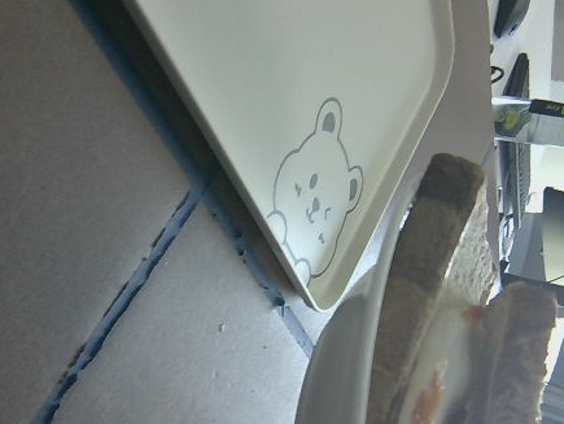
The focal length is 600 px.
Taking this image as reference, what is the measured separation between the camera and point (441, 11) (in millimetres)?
502

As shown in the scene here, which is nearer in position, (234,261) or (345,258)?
(234,261)

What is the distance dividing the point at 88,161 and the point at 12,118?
0.04 m

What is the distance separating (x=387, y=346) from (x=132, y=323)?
146mm

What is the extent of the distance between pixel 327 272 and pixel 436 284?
263 mm

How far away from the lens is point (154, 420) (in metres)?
0.30

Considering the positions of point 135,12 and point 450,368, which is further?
point 135,12

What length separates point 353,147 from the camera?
0.43 m

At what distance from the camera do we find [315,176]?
0.39m

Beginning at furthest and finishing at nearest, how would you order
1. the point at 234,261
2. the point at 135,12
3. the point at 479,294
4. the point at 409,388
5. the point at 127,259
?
the point at 234,261
the point at 127,259
the point at 135,12
the point at 479,294
the point at 409,388

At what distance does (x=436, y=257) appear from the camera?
176 mm

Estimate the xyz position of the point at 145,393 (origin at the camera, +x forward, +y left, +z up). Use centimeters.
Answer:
(29.1, 6.6, -8.9)

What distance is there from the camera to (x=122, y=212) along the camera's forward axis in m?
0.26

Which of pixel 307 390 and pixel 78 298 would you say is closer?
pixel 307 390

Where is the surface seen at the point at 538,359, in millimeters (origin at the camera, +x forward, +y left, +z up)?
(175, -76, -44)

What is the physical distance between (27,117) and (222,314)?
0.529ft

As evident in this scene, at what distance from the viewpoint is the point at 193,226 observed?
0.971ft

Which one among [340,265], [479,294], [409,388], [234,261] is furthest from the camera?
[340,265]

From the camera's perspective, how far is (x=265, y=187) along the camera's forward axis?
1.116ft

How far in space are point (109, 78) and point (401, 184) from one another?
0.33 metres

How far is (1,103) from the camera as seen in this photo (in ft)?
0.66

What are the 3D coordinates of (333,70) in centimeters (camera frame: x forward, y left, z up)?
(38.0, -3.2, 8.8)
